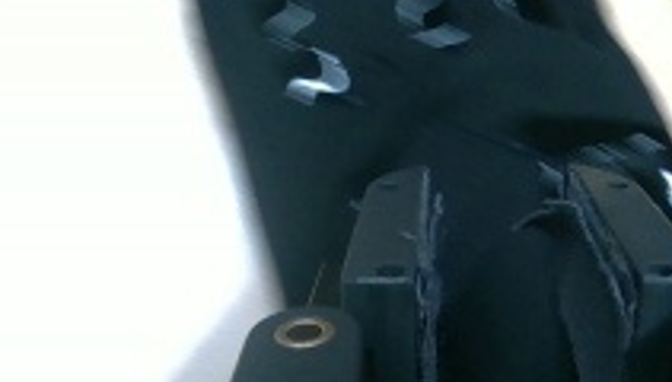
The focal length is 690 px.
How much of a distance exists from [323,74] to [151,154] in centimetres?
4.2

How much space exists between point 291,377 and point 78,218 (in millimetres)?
95

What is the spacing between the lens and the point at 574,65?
0.164m

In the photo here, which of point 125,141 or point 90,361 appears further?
point 125,141

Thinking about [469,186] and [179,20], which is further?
[179,20]

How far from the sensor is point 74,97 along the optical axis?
163 mm

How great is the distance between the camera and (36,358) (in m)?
0.138

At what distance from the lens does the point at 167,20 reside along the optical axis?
6.82 inches

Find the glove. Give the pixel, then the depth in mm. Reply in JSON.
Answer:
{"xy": [447, 33], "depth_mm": 171}

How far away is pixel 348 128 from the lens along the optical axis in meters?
0.160

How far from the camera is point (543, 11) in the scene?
17.2 cm

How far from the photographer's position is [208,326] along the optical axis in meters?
0.140

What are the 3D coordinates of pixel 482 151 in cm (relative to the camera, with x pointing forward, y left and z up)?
(15.7, -3.4, 0.9)

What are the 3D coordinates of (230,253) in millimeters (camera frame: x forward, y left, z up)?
(147, 21, -13)

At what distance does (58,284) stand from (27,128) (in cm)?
3.7

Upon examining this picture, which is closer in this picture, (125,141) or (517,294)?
(517,294)

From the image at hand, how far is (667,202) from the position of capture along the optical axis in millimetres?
150

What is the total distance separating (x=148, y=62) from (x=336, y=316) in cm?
10.7
